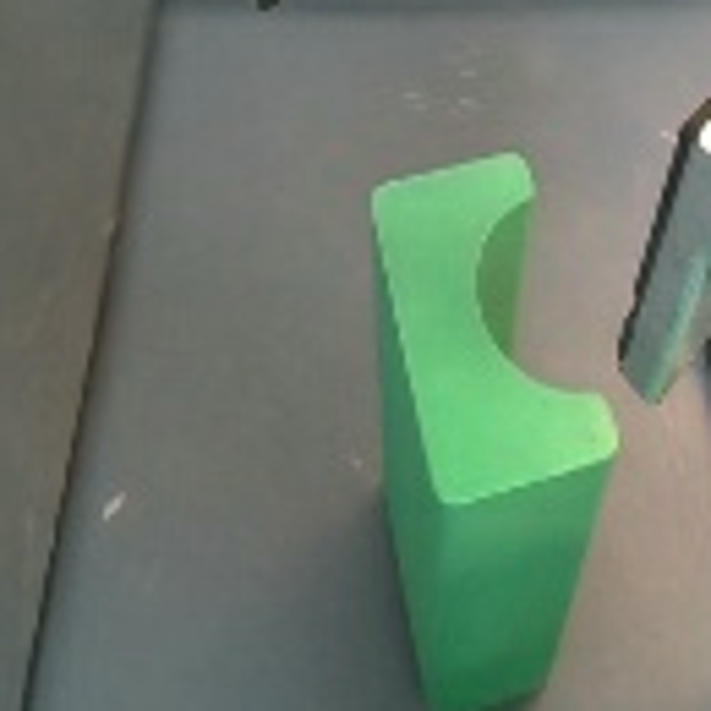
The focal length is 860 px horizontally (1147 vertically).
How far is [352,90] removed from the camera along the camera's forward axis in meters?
0.341

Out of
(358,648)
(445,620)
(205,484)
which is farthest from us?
(205,484)

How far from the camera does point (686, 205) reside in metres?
0.116

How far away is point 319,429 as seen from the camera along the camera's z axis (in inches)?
10.90

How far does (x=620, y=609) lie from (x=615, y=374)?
0.061 m

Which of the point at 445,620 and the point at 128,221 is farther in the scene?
the point at 128,221

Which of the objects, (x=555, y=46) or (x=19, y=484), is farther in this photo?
(x=555, y=46)

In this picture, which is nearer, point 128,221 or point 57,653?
point 57,653

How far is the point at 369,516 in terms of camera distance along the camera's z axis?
0.865 feet

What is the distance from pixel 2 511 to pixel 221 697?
7.3 cm

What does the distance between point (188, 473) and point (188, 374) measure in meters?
0.028

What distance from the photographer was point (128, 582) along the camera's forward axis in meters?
0.259

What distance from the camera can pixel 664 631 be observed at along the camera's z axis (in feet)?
0.800

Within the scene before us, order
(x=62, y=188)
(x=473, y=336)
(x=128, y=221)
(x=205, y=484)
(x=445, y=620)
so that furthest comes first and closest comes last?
(x=128, y=221)
(x=62, y=188)
(x=205, y=484)
(x=445, y=620)
(x=473, y=336)

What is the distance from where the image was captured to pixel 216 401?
28.3 cm

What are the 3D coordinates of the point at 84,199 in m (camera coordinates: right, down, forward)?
(-0.093, -0.041, 0.299)

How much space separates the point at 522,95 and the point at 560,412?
19.6 centimetres

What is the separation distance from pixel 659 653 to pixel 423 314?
4.80 inches

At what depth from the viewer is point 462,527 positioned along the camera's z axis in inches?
6.33

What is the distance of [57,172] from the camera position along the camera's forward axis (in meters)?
0.293

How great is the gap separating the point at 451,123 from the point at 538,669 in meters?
0.166

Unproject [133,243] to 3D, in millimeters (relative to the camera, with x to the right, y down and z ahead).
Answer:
(-80, -31, 313)

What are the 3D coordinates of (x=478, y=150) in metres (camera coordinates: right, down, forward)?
(0.047, -0.059, 0.324)
